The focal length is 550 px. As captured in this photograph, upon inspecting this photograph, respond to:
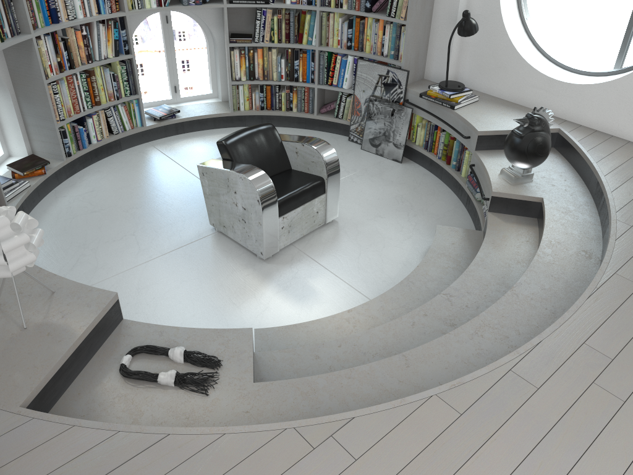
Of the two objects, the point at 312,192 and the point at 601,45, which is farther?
the point at 601,45

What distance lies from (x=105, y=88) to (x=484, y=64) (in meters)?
3.52

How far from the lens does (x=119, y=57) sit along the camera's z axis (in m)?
5.07

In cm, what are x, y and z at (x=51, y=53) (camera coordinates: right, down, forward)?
(-219, -138, 453)

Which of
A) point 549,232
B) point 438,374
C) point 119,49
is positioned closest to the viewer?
point 438,374

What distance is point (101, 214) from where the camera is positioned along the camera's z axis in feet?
14.8

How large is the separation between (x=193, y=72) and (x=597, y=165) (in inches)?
1200

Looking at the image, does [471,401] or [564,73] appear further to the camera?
[564,73]

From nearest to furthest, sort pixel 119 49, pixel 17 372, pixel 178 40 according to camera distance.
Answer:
pixel 17 372, pixel 119 49, pixel 178 40

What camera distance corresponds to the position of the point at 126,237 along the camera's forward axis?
4231 millimetres

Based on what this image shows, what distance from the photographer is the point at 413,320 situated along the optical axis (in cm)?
305

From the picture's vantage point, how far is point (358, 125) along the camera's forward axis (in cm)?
564

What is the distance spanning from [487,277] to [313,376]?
1.44 meters

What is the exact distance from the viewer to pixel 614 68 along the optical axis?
19.3 m

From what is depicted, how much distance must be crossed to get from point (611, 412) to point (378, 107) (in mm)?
3754

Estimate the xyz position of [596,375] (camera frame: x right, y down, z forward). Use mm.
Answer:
(1178, 647, 2302)

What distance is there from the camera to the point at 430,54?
525cm

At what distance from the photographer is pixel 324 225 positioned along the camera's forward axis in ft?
14.6

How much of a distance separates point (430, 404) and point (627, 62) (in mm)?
39324

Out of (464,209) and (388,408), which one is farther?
(464,209)

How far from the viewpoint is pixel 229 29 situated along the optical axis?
5733 mm

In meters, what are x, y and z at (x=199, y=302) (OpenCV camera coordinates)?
(-0.78, 0.54, 3.64)

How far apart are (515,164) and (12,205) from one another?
3.82 meters
